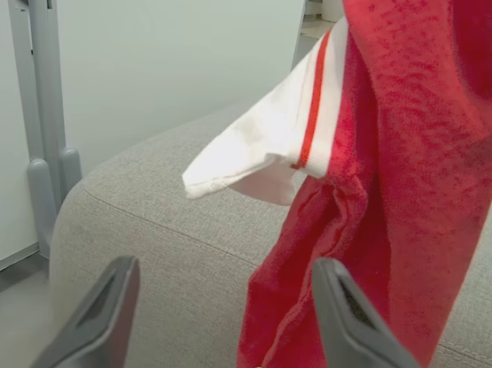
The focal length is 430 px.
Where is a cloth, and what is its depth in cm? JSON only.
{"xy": [392, 114], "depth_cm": 15.0}
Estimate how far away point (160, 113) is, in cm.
97.6
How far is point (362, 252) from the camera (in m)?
0.188
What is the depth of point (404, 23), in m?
0.140
